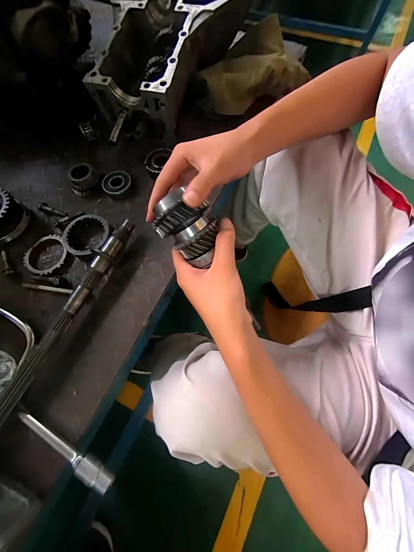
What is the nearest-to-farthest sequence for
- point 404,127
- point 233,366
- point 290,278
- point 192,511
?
point 233,366 → point 404,127 → point 290,278 → point 192,511

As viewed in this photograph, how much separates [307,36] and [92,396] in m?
2.454

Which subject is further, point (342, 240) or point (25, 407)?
point (342, 240)

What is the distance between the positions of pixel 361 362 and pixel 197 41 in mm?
566

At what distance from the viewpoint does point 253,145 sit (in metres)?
0.233

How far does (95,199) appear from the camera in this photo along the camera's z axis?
36.6cm

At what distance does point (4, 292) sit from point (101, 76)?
0.350 metres

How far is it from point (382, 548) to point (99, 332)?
340mm

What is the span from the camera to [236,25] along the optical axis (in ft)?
1.190

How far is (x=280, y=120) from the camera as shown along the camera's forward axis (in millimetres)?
240

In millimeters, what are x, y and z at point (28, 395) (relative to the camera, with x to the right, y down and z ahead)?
(-215, 144, 255)

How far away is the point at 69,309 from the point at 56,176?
0.906 ft

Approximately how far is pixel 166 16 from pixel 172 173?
354mm

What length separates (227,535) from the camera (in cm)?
70.7

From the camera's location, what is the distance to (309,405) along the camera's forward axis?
257mm

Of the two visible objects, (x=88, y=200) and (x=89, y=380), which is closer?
(x=89, y=380)

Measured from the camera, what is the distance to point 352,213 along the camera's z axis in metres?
0.335

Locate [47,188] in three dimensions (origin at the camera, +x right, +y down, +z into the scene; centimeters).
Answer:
(-28.8, -15.8, 38.1)

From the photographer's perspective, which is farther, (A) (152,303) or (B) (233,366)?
(A) (152,303)

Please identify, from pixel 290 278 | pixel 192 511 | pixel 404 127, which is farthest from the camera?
pixel 192 511

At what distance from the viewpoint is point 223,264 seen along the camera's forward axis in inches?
8.00

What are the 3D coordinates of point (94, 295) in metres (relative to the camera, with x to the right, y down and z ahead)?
(-0.161, 0.028, 0.304)

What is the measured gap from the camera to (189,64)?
0.364 m
